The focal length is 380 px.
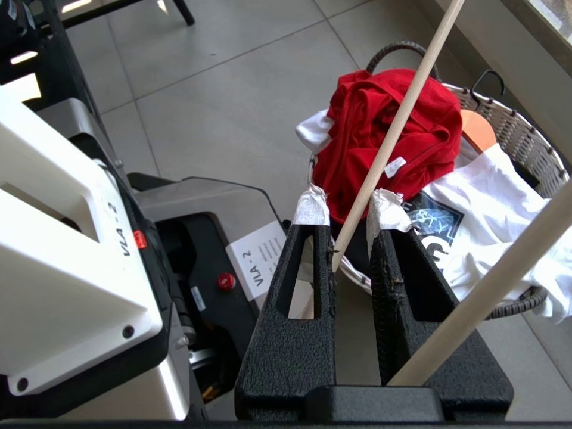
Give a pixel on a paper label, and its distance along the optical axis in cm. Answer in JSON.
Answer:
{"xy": [257, 260], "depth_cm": 62.8}

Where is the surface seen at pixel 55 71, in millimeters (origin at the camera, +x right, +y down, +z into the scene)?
(-342, -213, 605)

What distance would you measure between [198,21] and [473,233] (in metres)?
1.075

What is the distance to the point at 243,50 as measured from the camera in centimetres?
112.9

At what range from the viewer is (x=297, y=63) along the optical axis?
1.077 m

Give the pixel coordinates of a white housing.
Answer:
(21, 239)

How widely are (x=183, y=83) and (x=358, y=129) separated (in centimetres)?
78.1

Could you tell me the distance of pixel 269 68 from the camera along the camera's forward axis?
108.9 centimetres

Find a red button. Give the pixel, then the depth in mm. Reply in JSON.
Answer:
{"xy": [224, 280], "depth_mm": 626}

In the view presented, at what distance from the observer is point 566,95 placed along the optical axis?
0.692 m

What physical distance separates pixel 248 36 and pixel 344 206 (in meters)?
0.824

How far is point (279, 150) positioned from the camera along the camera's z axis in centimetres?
99.1

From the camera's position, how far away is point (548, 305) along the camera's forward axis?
0.437 metres

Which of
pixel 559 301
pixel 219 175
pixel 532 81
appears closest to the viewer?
pixel 559 301

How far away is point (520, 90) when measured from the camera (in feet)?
2.663

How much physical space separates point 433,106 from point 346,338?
50.6 centimetres

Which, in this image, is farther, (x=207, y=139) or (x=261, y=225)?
(x=207, y=139)

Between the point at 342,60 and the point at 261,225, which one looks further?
the point at 342,60

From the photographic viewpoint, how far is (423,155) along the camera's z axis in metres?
0.480

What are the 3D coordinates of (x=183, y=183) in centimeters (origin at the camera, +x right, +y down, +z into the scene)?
(-18.6, -5.6, 72.8)
